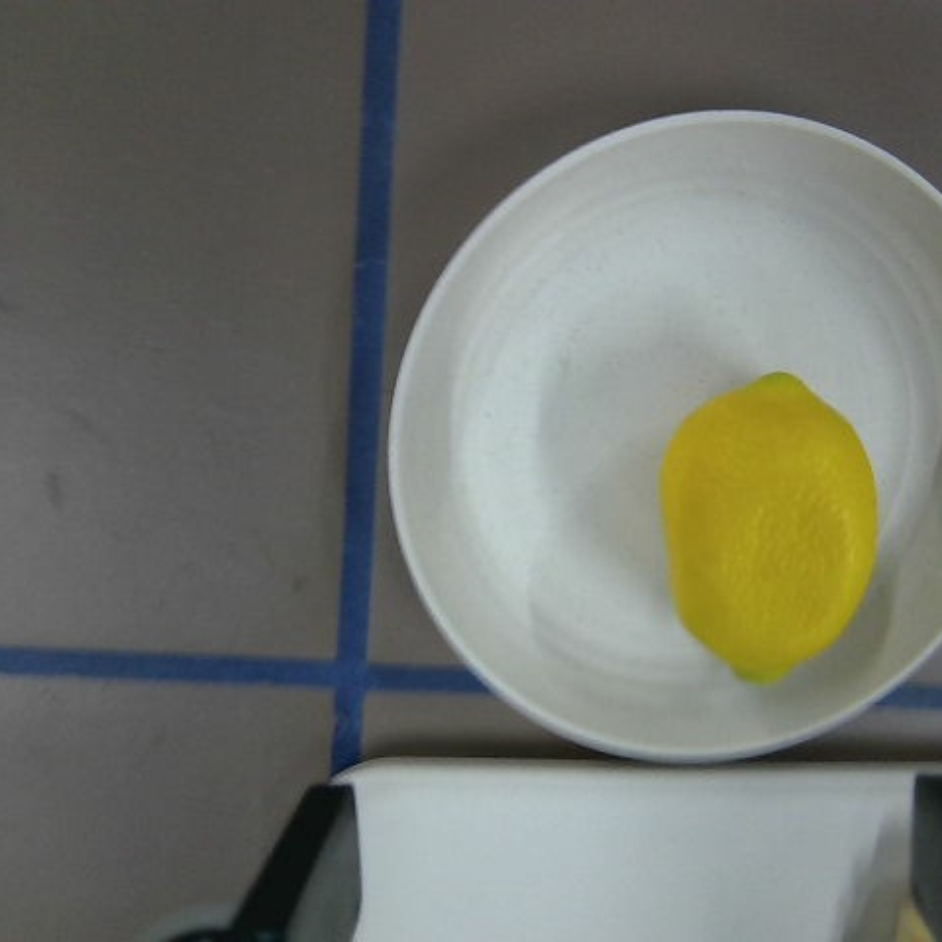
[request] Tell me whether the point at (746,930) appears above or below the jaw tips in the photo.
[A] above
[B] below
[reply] B
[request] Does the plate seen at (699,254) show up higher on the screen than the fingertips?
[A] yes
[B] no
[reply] A
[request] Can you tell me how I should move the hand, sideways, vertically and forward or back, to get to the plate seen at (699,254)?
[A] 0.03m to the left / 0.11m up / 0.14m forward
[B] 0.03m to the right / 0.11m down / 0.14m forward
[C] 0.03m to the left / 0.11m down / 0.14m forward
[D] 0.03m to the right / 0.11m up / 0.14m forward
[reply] D
